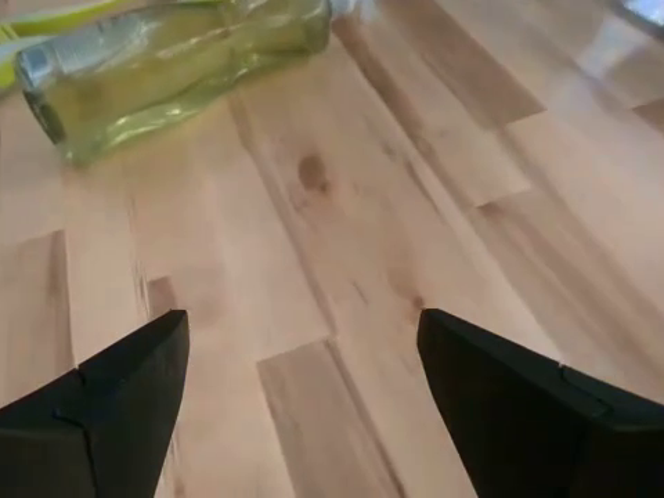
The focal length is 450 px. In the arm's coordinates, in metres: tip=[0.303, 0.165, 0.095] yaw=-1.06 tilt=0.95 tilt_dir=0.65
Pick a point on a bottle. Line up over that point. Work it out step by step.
Bottle: pixel (179, 60)
Where the gripper would land: (339, 423)
Error right in the image ≈ -0.083 m
Error up in the image ≈ 0.217 m
Image right, in the arm's axes = (cos(yaw), sin(yaw)) = (cos(-1.06), sin(-1.06)) = (0.489, -0.872)
Image up, in the arm's axes = (-sin(yaw), cos(yaw)) = (0.872, 0.489)
Move = error right * image right + error up * image up = -0.083 * (0.489, -0.872) + 0.217 * (0.872, 0.489) = (0.149, 0.178) m
New position = tip + move = (0.303, 0.165) + (0.149, 0.178) = (0.452, 0.343) m
Distance to move = sqrt(0.149^2 + 0.178^2) = 0.232 m
Lined up already (within 0.02 m)? 0.232 >= 0.02, so no
